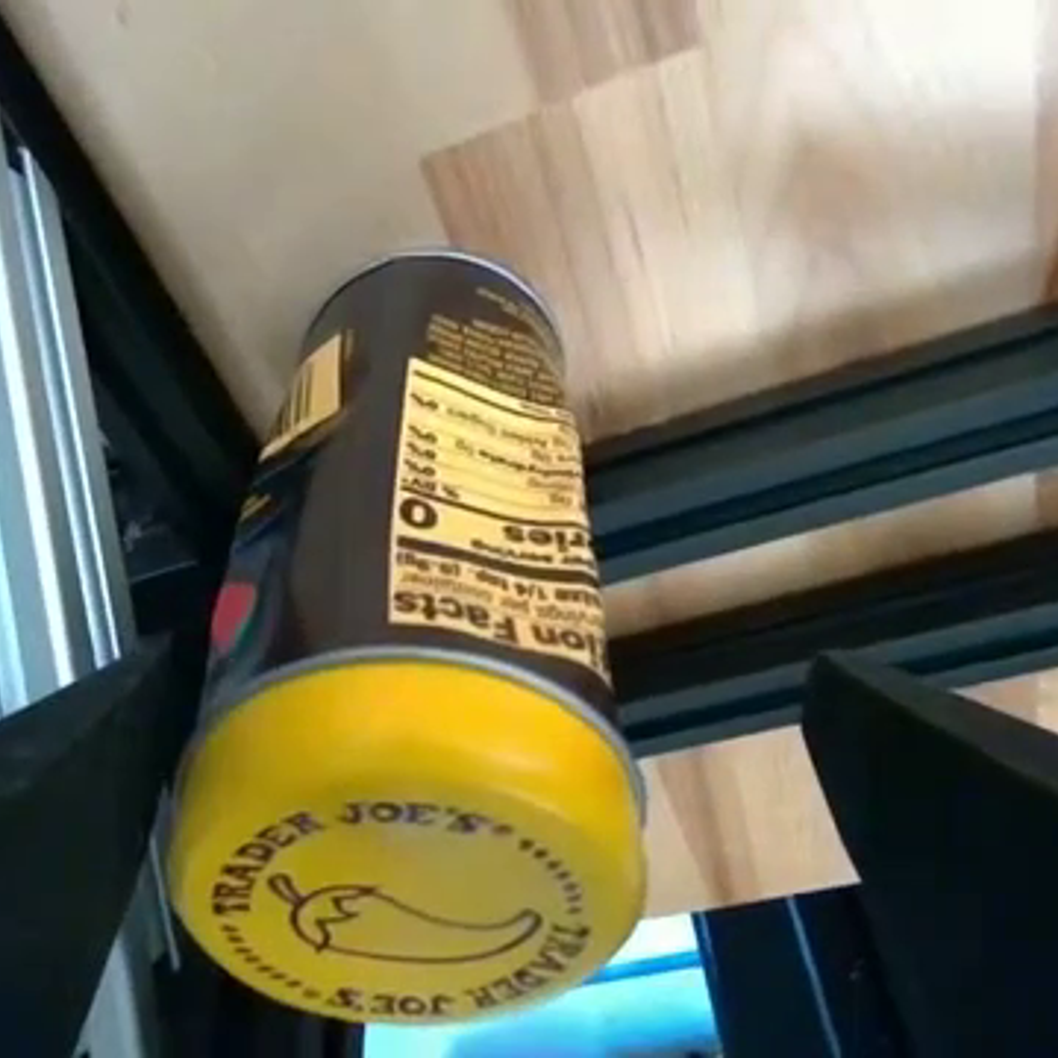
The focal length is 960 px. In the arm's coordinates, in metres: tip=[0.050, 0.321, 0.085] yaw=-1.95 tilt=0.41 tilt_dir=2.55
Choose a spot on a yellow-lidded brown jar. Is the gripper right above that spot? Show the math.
Yellow-lidded brown jar: at (415, 677)
Going straight down, the gripper lands at: (504, 687)
Offset right in the image ≈ -0.010 m
Offset up in the image ≈ 0.013 m
Image right, in the arm's axes = (cos(yaw), sin(yaw)) = (cos(-1.95), sin(-1.95)) = (-0.370, -0.929)
Image up, in the arm's axes = (-sin(yaw), cos(yaw)) = (0.929, -0.370)
Move = offset right * image right + offset up * image up = -0.010 * (-0.370, -0.929) + 0.013 * (0.929, -0.370) = (0.016, 0.004) m
Target = tip + move = (0.050, 0.321) + (0.016, 0.004) = (0.066, 0.325) m
Distance to move = sqrt(0.016^2 + 0.004^2) = 0.016 m
Lined up (within 0.02 m)? 0.016 < 0.02, so yes
